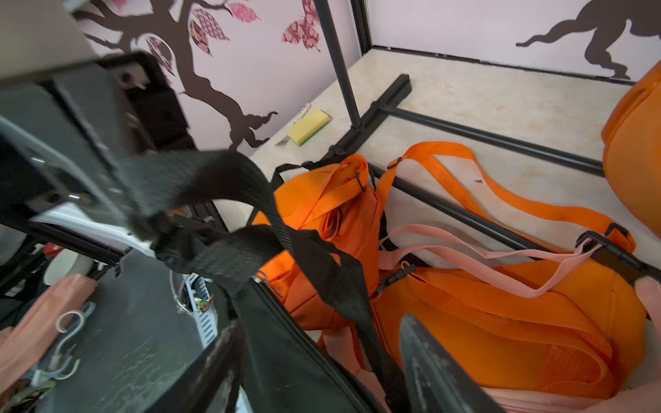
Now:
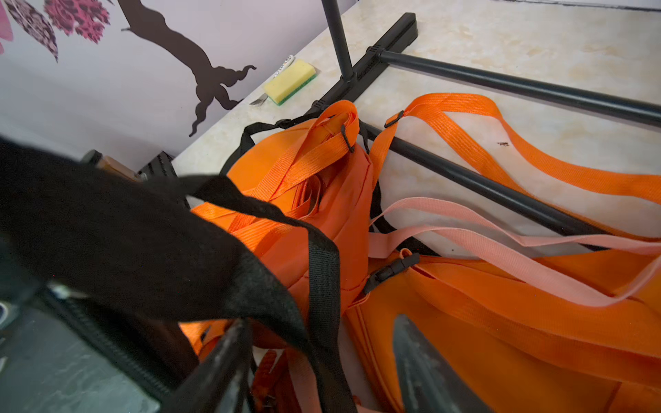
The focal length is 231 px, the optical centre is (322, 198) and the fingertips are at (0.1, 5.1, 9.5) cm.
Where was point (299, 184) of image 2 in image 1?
[324, 214]
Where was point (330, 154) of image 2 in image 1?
[348, 192]
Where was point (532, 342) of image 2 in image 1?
[492, 324]
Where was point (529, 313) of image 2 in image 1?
[490, 304]
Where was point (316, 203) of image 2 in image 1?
[336, 228]
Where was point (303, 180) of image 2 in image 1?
[327, 211]
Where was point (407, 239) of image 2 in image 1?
[406, 255]
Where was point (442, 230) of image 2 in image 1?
[432, 247]
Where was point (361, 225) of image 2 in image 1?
[373, 245]
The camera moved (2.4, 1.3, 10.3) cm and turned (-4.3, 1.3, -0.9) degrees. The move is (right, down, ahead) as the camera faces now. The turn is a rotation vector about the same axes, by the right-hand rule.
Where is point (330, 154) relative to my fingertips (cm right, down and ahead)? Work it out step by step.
In image 1: (348, 192)
Lens distortion: small, but non-square pixels can throw off triangulation
Depth ≈ 28.4 cm
Right of the camera ≈ 1.0 cm
Down from the camera ≈ -5.1 cm
Offset = (right, down, depth) - fingertips = (1.0, -5.1, 28.4) - (0.1, 5.1, 9.5) = (0.9, -10.2, 18.9) cm
Between the fingers? no
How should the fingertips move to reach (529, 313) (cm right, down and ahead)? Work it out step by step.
In image 1: (490, 304)
Lens distortion: small
Without the rotation = (490, 304) rotated by (4.3, -1.3, 0.9) degrees = (476, 285)
Disparity in x = 476 - 529 = -53 px
Pixels from centre = 476 - 322 = 154 px
Depth = (focal length · move right - pixels from centre · move ahead) / disparity = (231 · 2.4 - 154 · 10.3) / (-53) = (554.4 - 1586.2) / (-53) = -1031.8 / (-53) = 19.5 cm
Right of the camera ≈ 17.5 cm
Down from the camera ≈ 9.1 cm
Offset = (right, down, depth) - fingertips = (17.5, 9.1, 19.5) - (0.1, 5.1, 9.5) = (17.4, 4.0, 10.0) cm
Between the fingers? no
